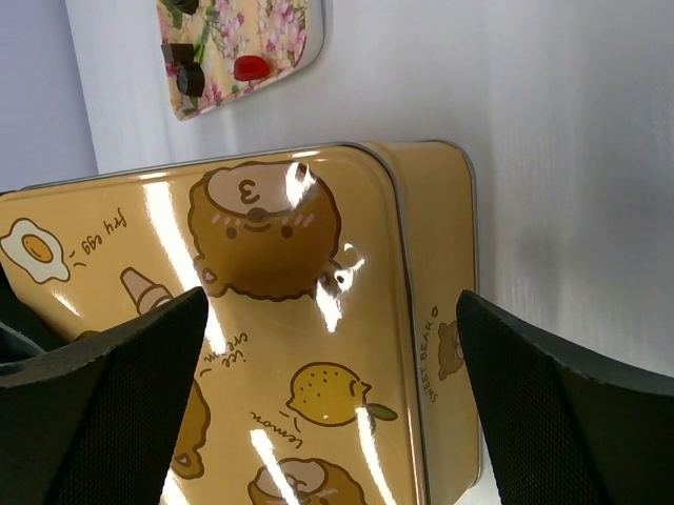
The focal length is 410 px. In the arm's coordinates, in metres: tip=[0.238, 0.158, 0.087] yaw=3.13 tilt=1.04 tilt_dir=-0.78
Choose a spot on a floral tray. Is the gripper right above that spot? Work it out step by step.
Floral tray: pixel (225, 47)
Spot straight below the gripper: (330, 301)
Gap right in the image: about -0.203 m
Gap up in the image: about 0.131 m
Image right, in the arm's axes = (cos(yaw), sin(yaw)) = (cos(3.13), sin(3.13)) = (-1.000, 0.012)
Image up, in the arm's axes = (-sin(yaw), cos(yaw)) = (-0.012, -1.000)
Move = gap right * image right + gap up * image up = -0.203 * (-1.000, 0.012) + 0.131 * (-0.012, -1.000) = (0.201, -0.133) m
Goal = tip + move = (0.238, 0.158) + (0.201, -0.133) = (0.439, 0.025) m
Length of the move = sqrt(0.201^2 + (-0.133)^2) = 0.241 m
Lined up (within 0.02 m)? 0.241 >= 0.02, so no
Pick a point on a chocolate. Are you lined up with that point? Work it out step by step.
Chocolate: pixel (191, 79)
Spot straight below the gripper: (330, 301)
Gap right in the image: about -0.250 m
Gap up in the image: about 0.113 m
Image right, in the arm's axes = (cos(yaw), sin(yaw)) = (cos(3.13), sin(3.13)) = (-1.000, 0.012)
Image up, in the arm's axes = (-sin(yaw), cos(yaw)) = (-0.012, -1.000)
Move = gap right * image right + gap up * image up = -0.250 * (-1.000, 0.012) + 0.113 * (-0.012, -1.000) = (0.249, -0.116) m
Goal = tip + move = (0.238, 0.158) + (0.249, -0.116) = (0.487, 0.042) m
Length of the move = sqrt(0.249^2 + (-0.116)^2) = 0.275 m
Lined up (within 0.02 m)? 0.275 >= 0.02, so no
